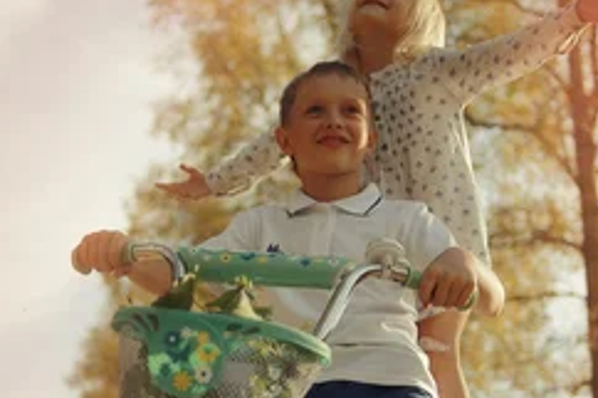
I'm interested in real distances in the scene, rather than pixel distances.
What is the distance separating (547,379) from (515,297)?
3.21 feet

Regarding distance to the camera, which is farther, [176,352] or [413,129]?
[413,129]

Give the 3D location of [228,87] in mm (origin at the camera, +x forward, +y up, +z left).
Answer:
(14756, 1468, 945)

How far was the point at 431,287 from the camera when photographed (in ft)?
8.96

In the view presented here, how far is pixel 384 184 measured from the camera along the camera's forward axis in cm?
507

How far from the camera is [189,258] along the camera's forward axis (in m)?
2.75

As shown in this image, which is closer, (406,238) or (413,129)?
(406,238)

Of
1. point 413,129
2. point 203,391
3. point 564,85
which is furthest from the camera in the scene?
point 564,85

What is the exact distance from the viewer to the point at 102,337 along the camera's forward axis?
55.3ft

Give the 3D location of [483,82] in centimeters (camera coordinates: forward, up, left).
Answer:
(489, 50, -80)

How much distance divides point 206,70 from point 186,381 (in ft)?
42.2

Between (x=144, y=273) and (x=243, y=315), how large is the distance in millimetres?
564

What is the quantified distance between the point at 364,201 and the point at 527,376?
9.23 m

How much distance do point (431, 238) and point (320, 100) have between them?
1.80 feet

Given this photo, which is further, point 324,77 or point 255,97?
point 255,97

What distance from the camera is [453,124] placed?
5.06 meters

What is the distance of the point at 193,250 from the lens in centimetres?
276

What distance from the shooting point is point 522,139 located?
13235 millimetres

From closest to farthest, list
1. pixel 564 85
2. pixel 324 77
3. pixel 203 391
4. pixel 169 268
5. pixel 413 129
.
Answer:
pixel 203 391, pixel 169 268, pixel 324 77, pixel 413 129, pixel 564 85

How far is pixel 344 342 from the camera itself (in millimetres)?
3201

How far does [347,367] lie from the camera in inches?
125

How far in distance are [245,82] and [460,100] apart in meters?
9.79

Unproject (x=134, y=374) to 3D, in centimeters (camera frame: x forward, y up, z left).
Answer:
(237, -38, 36)
